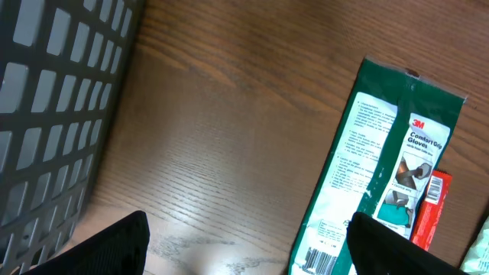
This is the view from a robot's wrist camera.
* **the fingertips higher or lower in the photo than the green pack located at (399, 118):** lower
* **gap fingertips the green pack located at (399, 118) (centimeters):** 27.3
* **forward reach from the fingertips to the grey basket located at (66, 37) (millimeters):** 93
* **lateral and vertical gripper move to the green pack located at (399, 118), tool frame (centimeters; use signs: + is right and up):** (18.1, -3.5)
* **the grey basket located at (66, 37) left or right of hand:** left
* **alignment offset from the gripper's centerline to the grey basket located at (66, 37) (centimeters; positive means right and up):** (-11.1, 6.1)
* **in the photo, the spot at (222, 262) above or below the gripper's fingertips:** below
